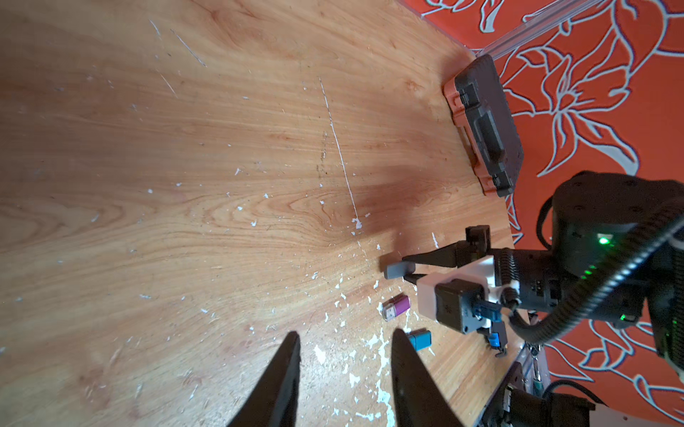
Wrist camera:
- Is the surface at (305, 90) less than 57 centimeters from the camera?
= Yes
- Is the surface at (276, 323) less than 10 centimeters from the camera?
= No
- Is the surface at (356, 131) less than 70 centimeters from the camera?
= Yes
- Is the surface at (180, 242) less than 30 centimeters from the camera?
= Yes
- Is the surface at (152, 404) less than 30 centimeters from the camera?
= Yes
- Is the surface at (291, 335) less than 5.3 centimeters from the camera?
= No
